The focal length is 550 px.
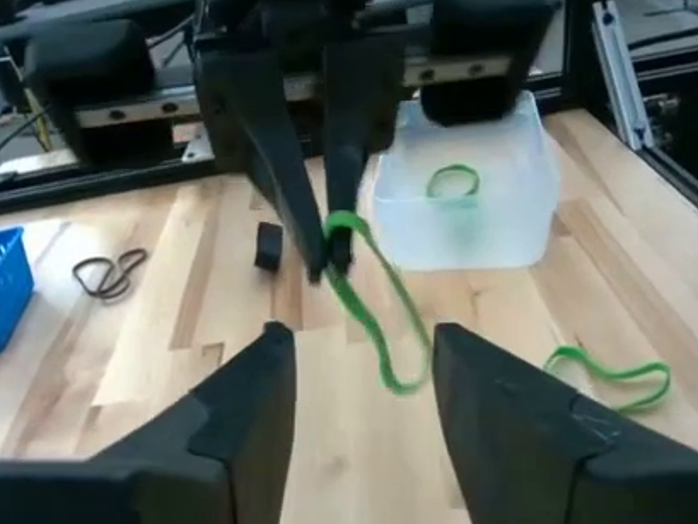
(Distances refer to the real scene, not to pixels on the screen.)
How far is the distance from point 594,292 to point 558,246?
55mm

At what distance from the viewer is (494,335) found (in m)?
0.357

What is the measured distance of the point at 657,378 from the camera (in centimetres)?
31.3

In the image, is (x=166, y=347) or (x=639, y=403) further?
(x=166, y=347)

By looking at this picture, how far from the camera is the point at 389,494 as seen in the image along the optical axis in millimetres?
281

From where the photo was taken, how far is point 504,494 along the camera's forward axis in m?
0.077

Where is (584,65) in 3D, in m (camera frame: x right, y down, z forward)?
(0.239, -0.201, 0.572)

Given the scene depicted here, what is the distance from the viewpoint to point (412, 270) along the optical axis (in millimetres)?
425

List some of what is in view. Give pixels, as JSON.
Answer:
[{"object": "clear basket", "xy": [468, 209]}, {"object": "band", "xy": [366, 299]}]

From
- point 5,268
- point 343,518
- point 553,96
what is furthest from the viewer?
point 553,96

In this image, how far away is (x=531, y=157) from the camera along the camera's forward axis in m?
0.467

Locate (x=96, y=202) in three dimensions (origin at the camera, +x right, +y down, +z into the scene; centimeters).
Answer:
(-28.8, -6.8, 61.0)

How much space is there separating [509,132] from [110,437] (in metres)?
0.426

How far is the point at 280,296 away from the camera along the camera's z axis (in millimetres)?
424

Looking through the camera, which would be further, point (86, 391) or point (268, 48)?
point (86, 391)

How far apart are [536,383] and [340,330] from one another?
12.07 inches

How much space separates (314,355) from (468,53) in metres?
0.222

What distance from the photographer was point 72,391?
37.3cm
